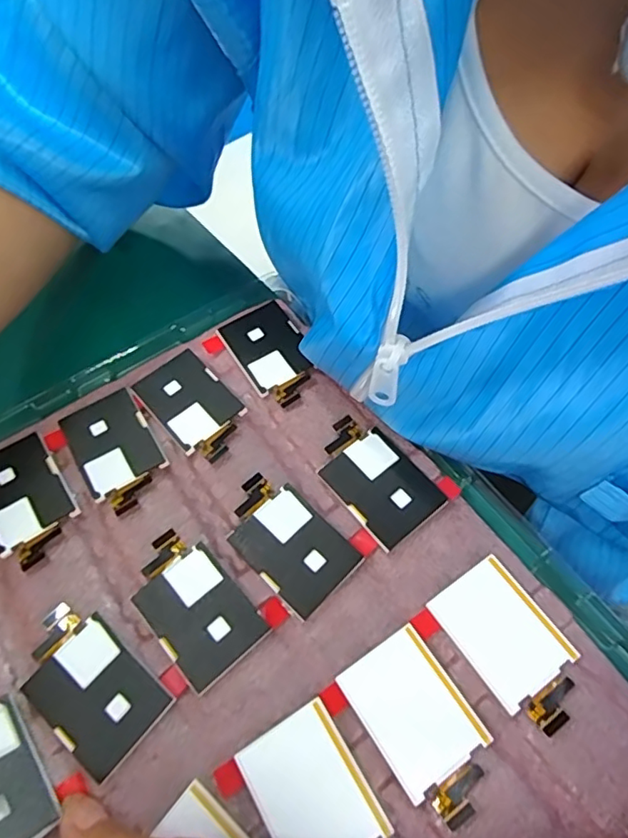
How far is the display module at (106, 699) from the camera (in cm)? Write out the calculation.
Edges: (50, 645), (138, 741)
Actual span ≈ 4.8 cm
Span in the image = √((138 − 50)² + (741 − 645)²) = 130 px
Focal length ≈ 570 px
Depth = focal length × actual span / span in the image = 570 × 4.8 / 130 = 21.0 cm
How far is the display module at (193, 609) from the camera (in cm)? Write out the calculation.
Edges: (165, 569), (235, 664)
Actual span ≈ 4.6 cm
Span in the image = √((235 − 165)² + (664 − 569)²) = 118 px
Depth = focal length × actual span / span in the image = 570 × 4.6 / 118 = 22.2 cm
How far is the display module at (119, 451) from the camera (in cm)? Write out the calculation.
Edges: (94, 402), (134, 483)
Actual span ≈ 4.1 cm
Span in the image = √((134 − 94)² + (483 − 402)²) = 90 px
Depth = focal length × actual span / span in the image = 570 × 4.1 / 90 = 26.0 cm
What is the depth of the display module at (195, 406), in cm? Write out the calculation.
Edges: (157, 368), (215, 433)
Actual span ≈ 4.1 cm
Span in the image = √((215 − 157)² + (433 − 368)²) = 87 px
Depth = focal length × actual span / span in the image = 570 × 4.1 / 87 = 26.9 cm
